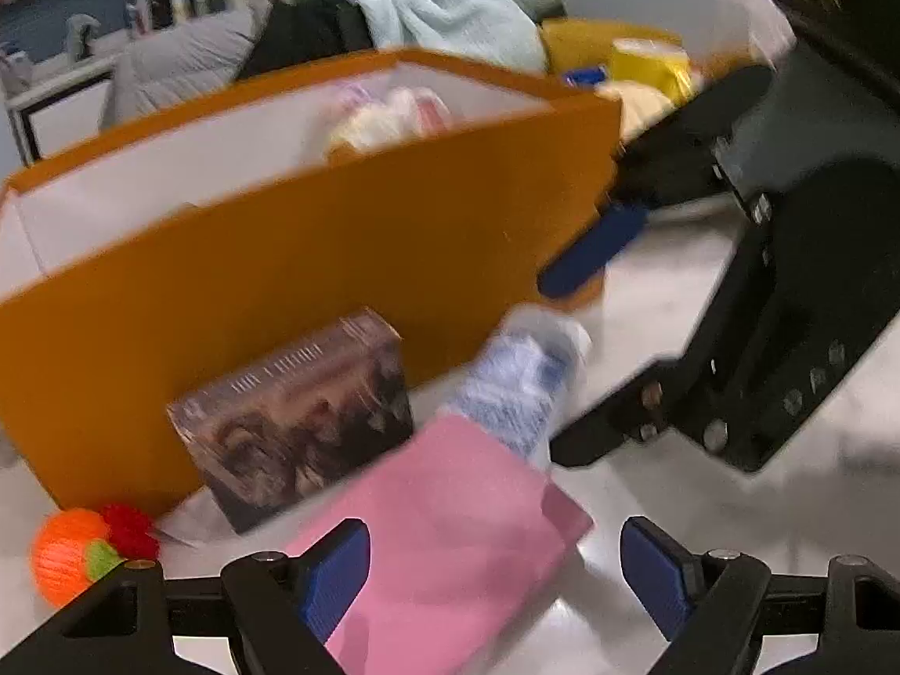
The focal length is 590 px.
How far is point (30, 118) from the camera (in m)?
1.143
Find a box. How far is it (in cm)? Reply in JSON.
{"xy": [280, 305], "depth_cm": 20.9}
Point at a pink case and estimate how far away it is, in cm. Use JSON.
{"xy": [445, 563], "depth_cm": 18.8}
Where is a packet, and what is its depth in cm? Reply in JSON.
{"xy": [523, 383], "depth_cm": 24.1}
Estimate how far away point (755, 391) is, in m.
0.131
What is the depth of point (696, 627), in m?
0.075
